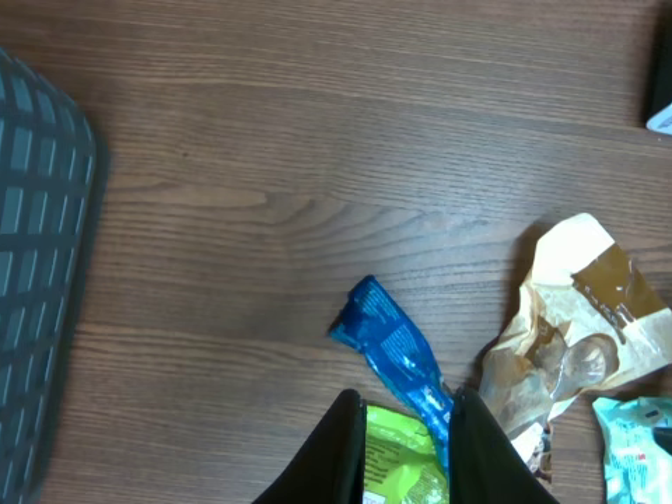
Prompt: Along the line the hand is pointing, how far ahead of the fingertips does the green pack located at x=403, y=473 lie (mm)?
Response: 169 millimetres from the fingertips.

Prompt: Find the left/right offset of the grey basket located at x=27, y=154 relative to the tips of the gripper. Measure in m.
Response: Best guess: 0.213 metres left.

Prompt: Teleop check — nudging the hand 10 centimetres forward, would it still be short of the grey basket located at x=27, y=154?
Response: Yes.

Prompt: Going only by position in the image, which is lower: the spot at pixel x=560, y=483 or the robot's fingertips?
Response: In the image, the spot at pixel x=560, y=483 appears lower than the robot's fingertips.

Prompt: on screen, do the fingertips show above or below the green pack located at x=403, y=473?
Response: The fingertips appear above the green pack located at x=403, y=473 in the picture.

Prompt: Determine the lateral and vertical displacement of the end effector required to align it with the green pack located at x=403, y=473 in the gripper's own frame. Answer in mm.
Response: To line the gripper up with the green pack located at x=403, y=473 in its own frame, it should move 3 millimetres right and 235 millimetres down.

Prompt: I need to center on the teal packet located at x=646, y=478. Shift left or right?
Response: Looks like right.

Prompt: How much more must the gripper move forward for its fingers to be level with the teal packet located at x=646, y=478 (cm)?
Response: Close to 19.0 centimetres.

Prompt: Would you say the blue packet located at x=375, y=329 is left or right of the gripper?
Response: The answer is left.

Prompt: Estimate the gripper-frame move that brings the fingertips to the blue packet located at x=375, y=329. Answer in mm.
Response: Move 19 millimetres left, 139 millimetres down and 225 millimetres forward.

